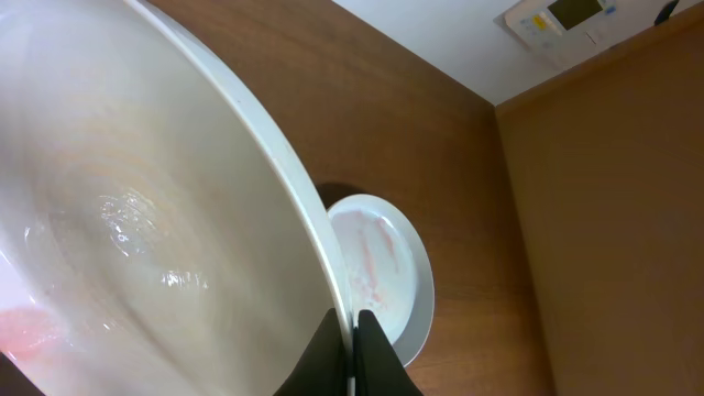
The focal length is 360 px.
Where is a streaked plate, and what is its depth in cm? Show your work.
Location: (378, 264)
Endpoints: (368, 195), (410, 362)
Span in pixels = √((410 − 368)² + (362 − 195)²) = 172 px
Actual span ≈ 18.8 cm
Distance from the camera = focal length × actual span / span in pixels = 360 × 18.8 / 172 = 39.3 cm
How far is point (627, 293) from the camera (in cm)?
56.3
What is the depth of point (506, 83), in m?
0.73
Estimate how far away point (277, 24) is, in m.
0.44
